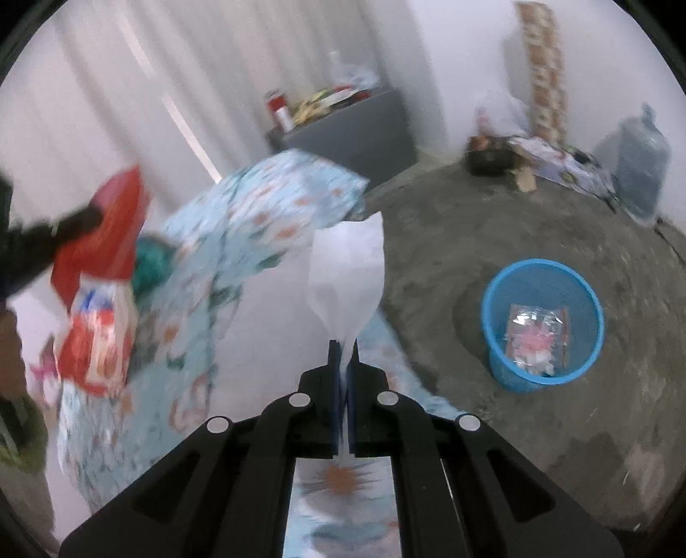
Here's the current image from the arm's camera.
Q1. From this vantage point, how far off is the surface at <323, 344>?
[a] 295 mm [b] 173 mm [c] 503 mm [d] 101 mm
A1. b

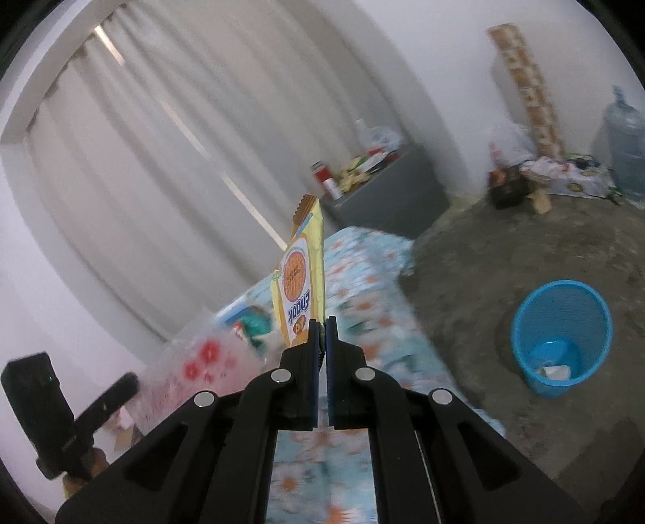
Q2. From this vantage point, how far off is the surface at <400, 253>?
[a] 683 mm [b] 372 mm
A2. a

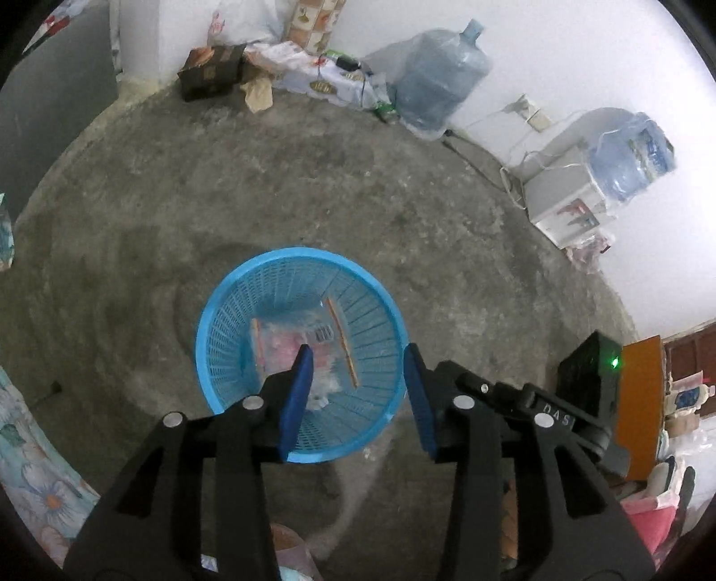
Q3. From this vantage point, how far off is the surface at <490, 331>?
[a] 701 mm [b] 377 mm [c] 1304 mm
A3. a

